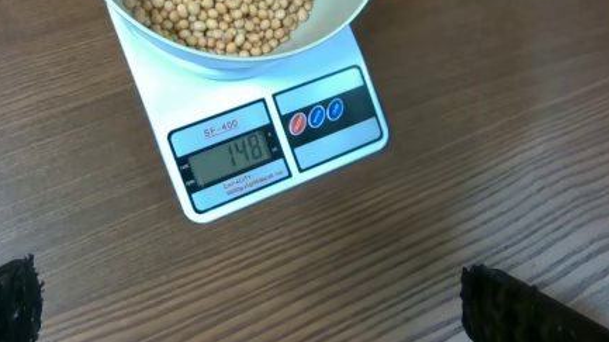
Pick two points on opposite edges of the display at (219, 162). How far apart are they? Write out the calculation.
Physical span ~ 5.1 cm
Opposite edges: (193, 173), (266, 143)
Span in pixels = sqrt((266 - 193)**2 + (173 - 143)**2) = 79 px
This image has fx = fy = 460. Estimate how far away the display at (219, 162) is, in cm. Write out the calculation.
Distance from the camera = focal length * physical span / span in pixels = 460 * 5.1 / 79 = 29.7 cm
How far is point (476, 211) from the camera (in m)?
0.34
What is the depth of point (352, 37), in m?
0.32
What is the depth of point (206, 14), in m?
0.26
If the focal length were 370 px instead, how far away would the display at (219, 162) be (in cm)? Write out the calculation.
Distance from the camera = focal length * physical span / span in pixels = 370 * 5.1 / 79 = 23.9 cm
